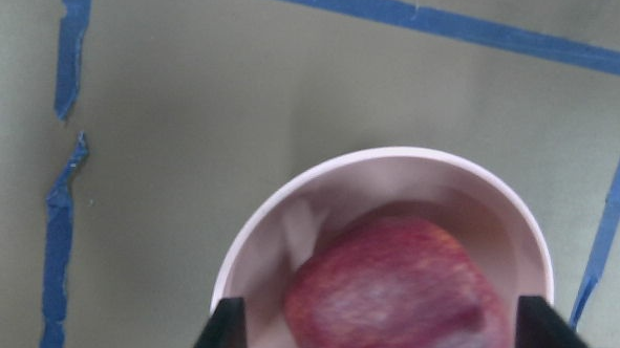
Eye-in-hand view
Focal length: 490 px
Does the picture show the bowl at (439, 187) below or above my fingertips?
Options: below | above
above
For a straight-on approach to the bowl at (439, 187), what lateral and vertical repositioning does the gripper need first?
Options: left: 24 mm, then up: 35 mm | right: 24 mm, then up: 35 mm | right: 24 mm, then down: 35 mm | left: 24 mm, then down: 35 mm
right: 24 mm, then up: 35 mm
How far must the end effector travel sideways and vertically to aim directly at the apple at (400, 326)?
Right: 7 mm, then down: 7 mm
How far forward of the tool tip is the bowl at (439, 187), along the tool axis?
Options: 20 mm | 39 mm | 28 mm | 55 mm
39 mm
